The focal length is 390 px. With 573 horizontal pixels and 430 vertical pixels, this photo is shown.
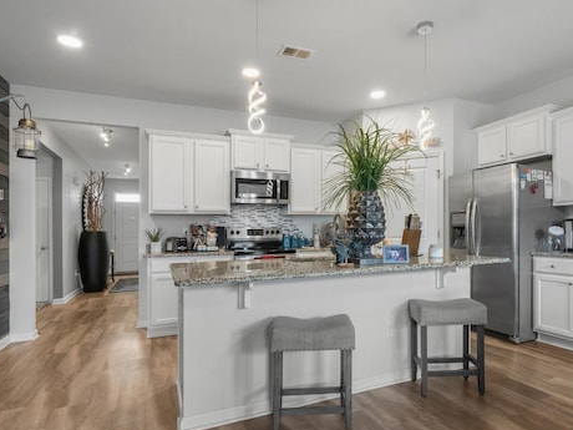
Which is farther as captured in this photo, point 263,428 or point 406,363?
point 406,363

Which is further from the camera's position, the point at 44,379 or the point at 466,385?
the point at 44,379

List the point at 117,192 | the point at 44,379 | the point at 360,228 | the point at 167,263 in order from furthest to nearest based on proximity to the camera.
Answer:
1. the point at 117,192
2. the point at 167,263
3. the point at 44,379
4. the point at 360,228

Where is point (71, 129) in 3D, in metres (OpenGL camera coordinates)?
(-2.97, 1.19, -5.83)

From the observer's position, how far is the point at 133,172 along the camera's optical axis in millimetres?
9673

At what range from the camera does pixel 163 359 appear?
11.5 feet

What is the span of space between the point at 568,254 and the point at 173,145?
168 inches

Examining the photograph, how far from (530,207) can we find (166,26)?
3.67 meters

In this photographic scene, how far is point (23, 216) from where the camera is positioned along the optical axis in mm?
4413

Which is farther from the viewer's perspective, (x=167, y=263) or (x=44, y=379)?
(x=167, y=263)

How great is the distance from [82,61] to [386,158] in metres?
3.02

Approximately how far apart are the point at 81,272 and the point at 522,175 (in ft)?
23.6

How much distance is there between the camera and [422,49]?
3387 mm

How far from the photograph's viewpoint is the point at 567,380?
2639mm

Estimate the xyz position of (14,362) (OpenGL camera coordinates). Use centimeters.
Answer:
(-237, -130, -360)

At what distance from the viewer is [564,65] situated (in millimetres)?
3635

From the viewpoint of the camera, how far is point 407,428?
208cm

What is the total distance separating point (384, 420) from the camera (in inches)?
85.9

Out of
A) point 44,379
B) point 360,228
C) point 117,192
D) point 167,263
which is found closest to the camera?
point 360,228

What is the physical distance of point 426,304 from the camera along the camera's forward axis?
8.22 ft

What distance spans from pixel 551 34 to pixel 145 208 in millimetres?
4549

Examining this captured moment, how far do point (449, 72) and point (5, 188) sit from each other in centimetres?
467

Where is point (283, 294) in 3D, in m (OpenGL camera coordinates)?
(-0.01, -0.51, -2.43)
